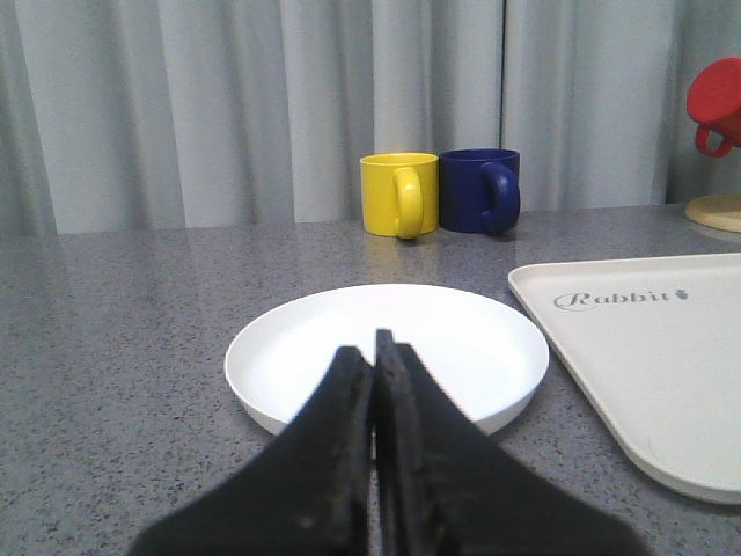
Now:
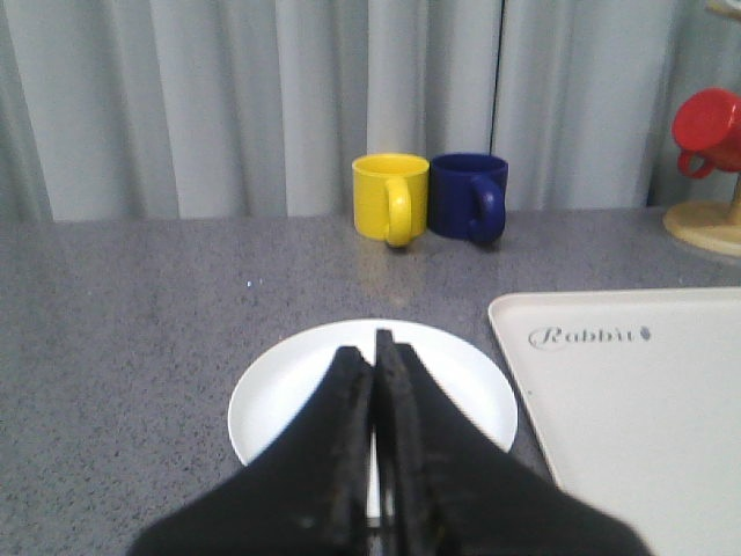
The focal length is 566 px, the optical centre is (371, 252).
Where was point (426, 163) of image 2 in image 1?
[435, 157]
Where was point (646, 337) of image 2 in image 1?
[683, 297]
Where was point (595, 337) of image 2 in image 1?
[627, 299]
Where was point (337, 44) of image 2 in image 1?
[343, 46]
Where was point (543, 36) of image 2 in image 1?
[548, 30]
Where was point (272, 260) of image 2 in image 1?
[278, 253]
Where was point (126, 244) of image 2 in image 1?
[129, 248]
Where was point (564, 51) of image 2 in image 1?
[569, 45]
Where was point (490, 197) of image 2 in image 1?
[503, 180]
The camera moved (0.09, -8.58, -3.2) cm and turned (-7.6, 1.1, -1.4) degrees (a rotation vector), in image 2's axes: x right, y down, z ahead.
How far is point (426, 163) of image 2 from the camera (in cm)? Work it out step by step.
In image 1: (435, 157)
Lens distortion: small
Without the rotation = (435, 157) rotated by (7.6, -1.1, 1.4) degrees = (429, 79)
Disparity in y = 79 - 163 = -84 px
Pixels from centre = 79 - 252 = -173 px
Depth = (focal length * move down - pixels from centre * move ahead) / disparity = (566 * (-8.58) - (-173) * (-3.2)) / (-84) = (-4856.28 - 553.6) / (-84) = -5409.88 / (-84) = 64.4 cm
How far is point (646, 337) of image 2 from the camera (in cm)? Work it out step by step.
In image 1: (683, 297)
Lens distortion: small
Without the rotation = (683, 297) rotated by (7.6, -1.1, 1.4) degrees = (668, 229)
Disparity in y = 229 - 337 = -108 px
Pixels from centre = 229 - 252 = -23 px
Depth = (focal length * move down - pixels from centre * move ahead) / disparity = (566 * (-8.58) - (-23) * (-3.2)) / (-108) = (-4856.28 - 73.6) / (-108) = -4929.88 / (-108) = 45.6 cm
